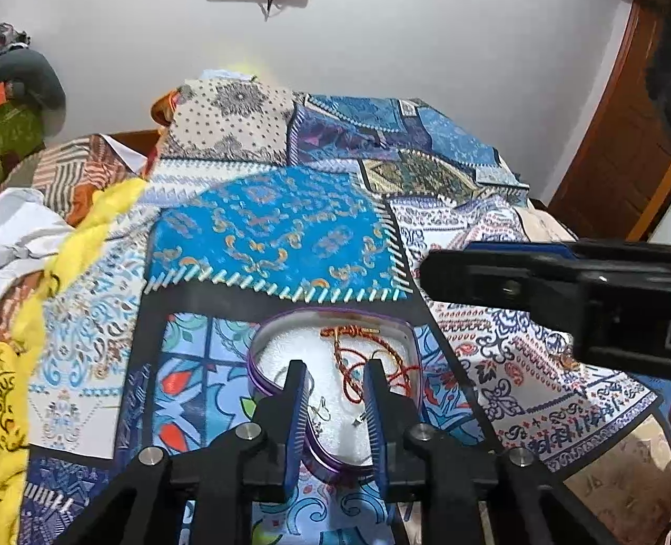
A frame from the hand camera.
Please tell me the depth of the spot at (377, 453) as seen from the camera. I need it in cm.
7.5 centimeters
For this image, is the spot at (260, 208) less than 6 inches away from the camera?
No
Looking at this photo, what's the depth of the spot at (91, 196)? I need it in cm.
60.4 centimeters
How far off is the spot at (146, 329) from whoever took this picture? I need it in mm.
191 millimeters
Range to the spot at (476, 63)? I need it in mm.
1270 millimeters
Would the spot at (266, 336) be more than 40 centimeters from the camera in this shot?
No
